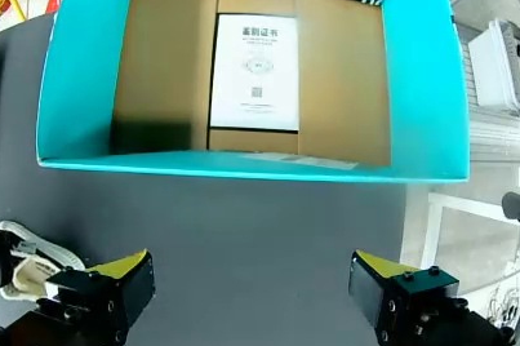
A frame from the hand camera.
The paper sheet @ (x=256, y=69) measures 111 millimeters across.
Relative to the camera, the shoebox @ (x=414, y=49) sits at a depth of 274 millimeters.
